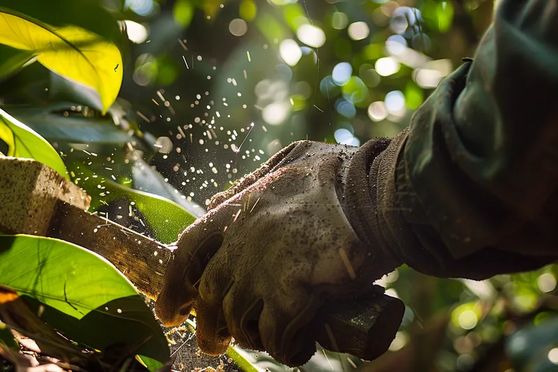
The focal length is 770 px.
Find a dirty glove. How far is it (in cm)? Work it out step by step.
Pixel: (277, 252)
Opposite edges: (197, 331), (388, 143)
Span in pixels = √((388 - 197)² + (331 - 143)²) = 268 px
True span ≈ 15.5 cm
Distance = focal length × true span / span in pixels = 770 × 15.5 / 268 = 44.5 cm
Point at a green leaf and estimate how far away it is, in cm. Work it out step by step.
Pixel: (70, 125)
Opposite edges: (7, 108), (130, 139)
Span in pixels = √((130 - 7)² + (139 - 108)²) = 127 px
True span ≈ 11.3 cm
Distance = focal length × true span / span in pixels = 770 × 11.3 / 127 = 68.5 cm
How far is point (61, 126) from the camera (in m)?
0.681
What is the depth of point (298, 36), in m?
0.917
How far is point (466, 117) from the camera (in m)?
0.385
